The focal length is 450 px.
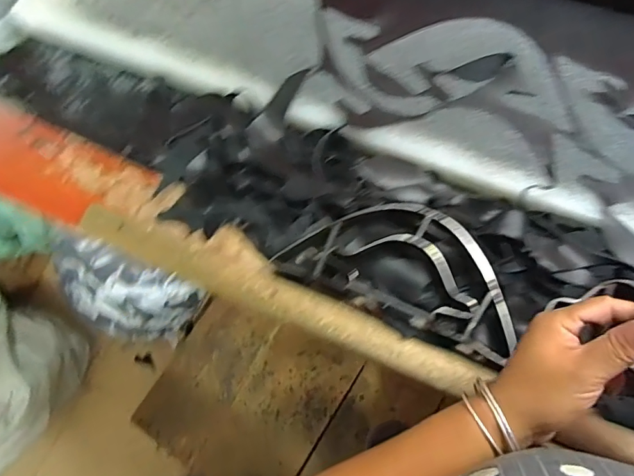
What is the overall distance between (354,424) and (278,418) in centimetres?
22.0

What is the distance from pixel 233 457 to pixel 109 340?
582 millimetres

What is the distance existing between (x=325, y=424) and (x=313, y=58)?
1.049m

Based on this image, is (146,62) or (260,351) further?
(260,351)

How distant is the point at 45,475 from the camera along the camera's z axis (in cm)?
141.9

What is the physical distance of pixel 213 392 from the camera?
134.7 centimetres

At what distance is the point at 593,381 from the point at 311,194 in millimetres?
332

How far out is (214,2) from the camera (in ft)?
2.110

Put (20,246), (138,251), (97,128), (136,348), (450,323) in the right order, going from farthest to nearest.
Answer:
(136,348)
(20,246)
(97,128)
(138,251)
(450,323)

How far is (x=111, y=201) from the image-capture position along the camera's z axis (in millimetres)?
575

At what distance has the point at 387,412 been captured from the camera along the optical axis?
4.257 feet

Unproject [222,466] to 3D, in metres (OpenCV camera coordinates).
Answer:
(-0.263, 0.640, 1.277)

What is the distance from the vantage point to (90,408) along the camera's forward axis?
146.9cm

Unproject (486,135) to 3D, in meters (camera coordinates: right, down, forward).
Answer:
(0.197, -0.120, 0.519)

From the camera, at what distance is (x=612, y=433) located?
401 millimetres

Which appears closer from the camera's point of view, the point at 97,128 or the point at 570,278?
the point at 570,278

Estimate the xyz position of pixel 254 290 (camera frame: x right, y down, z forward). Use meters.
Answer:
(-0.067, 0.057, 0.488)

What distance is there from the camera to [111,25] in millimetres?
669

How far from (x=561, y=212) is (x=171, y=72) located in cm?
52.3

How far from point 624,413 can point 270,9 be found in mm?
624

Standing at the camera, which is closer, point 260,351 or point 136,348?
point 260,351

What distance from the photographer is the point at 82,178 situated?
598 mm

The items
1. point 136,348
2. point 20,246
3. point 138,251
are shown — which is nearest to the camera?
point 138,251
